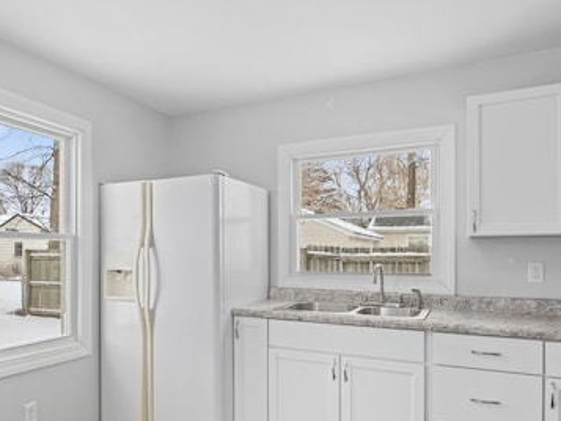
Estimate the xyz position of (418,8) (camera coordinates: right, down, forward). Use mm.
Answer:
(621, -929, 2498)

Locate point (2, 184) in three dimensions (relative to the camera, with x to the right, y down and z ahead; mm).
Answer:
(-1543, -148, 2527)

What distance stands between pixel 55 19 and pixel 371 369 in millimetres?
2408

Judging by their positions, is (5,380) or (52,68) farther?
(52,68)

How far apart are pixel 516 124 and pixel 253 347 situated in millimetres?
1875

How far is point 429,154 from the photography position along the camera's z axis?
11.0 ft

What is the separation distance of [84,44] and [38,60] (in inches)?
13.3

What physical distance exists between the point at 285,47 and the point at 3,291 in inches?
81.4

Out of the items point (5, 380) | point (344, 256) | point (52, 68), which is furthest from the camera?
point (344, 256)

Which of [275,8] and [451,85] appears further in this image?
[451,85]

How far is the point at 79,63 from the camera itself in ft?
9.37

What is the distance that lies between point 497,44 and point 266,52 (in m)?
1.25

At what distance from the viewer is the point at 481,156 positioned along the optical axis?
2.89m

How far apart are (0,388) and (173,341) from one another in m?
1.00

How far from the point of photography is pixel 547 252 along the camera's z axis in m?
2.99

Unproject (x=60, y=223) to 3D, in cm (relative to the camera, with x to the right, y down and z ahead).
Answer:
(-139, 8, 291)

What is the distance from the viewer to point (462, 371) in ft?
8.18

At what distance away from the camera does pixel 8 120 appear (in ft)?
8.43

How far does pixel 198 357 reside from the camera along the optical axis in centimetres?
280

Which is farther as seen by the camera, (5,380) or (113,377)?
(113,377)

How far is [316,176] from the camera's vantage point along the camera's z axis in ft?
11.9

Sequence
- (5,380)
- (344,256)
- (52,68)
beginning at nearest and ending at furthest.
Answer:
(5,380)
(52,68)
(344,256)

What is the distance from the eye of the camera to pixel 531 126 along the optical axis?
2.80 m
